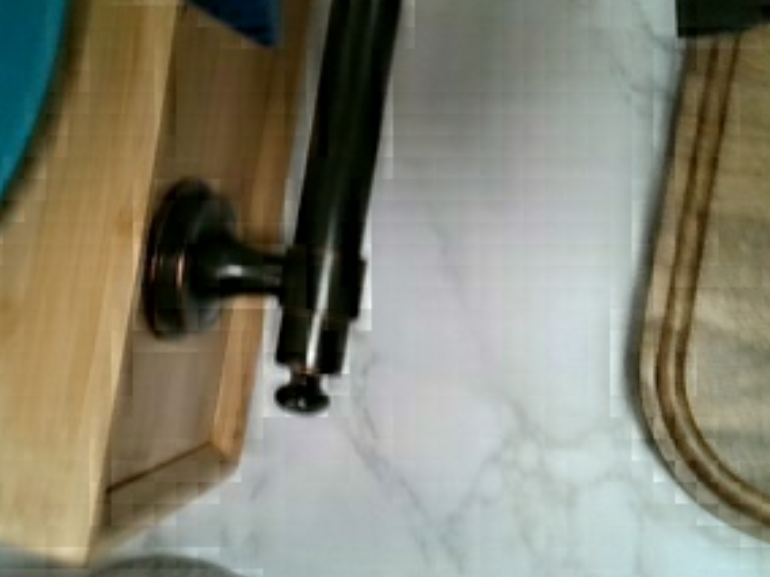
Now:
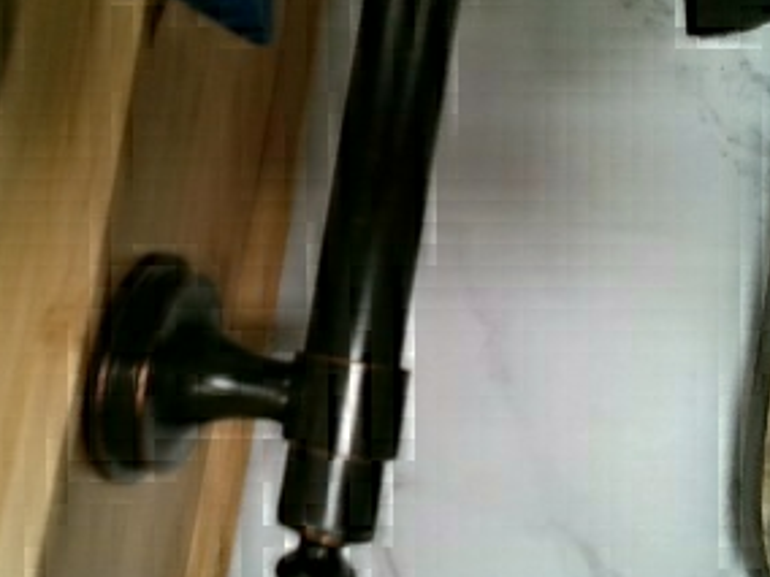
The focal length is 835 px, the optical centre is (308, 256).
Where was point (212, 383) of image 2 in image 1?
[229, 270]
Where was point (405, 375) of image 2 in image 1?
[363, 263]
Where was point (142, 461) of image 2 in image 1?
[183, 326]
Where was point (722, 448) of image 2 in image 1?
[618, 326]
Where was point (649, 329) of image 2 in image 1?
[566, 237]
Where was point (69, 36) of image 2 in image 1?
[127, 27]
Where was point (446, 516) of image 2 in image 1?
[409, 383]
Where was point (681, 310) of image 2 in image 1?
[591, 222]
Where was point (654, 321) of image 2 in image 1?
[570, 231]
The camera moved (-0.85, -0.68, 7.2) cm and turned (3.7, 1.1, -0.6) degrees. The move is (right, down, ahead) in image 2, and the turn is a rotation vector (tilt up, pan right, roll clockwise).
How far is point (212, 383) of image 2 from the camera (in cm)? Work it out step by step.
In image 1: (229, 270)
Lens distortion: small
Without the rotation = (229, 270) rotated by (-3.7, -1.1, 0.6) degrees = (212, 323)
Disparity in y = 323 - 383 = -60 px
Pixels from centre = 323 - 256 = 67 px
Depth = (focal length * move down - pixels from centre * move ahead) / disparity = (835 * (-0.68) - 67 * 7.2) / (-60) = (-567.8 - 482.4) / (-60) = -1050.2 / (-60) = 17.5 cm
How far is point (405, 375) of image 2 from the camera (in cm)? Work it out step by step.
In image 1: (363, 263)
Lens distortion: small
Without the rotation = (363, 263) rotated by (-3.7, -1.1, 0.6) degrees = (347, 317)
Disparity in x = 347 - 405 = -58 px
Pixels from centre = 347 - 308 = 39 px
Depth = (focal length * move right - pixels from centre * move ahead) / disparity = (835 * (-0.85) - 39 * 7.2) / (-58) = (-709.75 - 280.8) / (-58) = -990.55 / (-58) = 17.1 cm
